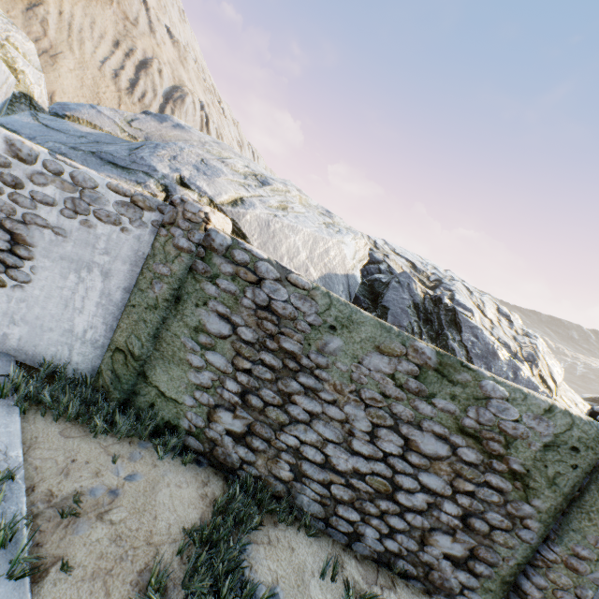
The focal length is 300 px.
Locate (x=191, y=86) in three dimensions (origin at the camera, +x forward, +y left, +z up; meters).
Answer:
(35.12, 12.68, 24.97)

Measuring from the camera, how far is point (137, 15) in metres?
32.9

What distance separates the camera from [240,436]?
4.18 meters

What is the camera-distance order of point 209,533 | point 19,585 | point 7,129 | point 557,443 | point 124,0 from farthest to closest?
point 124,0
point 7,129
point 557,443
point 209,533
point 19,585

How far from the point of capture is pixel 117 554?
2.77 metres

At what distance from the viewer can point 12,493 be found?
2.77m

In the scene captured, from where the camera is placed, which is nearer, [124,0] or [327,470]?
[327,470]

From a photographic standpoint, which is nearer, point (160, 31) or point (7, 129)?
point (7, 129)

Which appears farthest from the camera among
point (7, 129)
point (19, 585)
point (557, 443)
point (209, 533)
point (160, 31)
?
point (160, 31)

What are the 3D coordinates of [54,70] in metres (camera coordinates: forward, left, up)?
(20.92, 17.10, 15.99)

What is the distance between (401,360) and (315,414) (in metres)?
1.33

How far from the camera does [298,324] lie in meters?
3.98

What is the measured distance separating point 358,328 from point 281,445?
1.94 m

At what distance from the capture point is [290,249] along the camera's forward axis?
6449mm

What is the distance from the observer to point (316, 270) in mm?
6902

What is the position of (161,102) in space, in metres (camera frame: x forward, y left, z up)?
(28.44, 13.11, 18.71)

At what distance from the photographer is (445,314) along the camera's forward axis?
6.89 meters

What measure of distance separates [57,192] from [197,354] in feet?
9.47

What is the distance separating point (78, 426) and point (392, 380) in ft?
13.4

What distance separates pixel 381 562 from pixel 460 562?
3.31 feet

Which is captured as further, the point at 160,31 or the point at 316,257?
the point at 160,31

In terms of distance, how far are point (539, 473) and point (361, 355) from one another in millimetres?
2564

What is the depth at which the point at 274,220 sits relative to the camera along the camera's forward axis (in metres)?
6.23
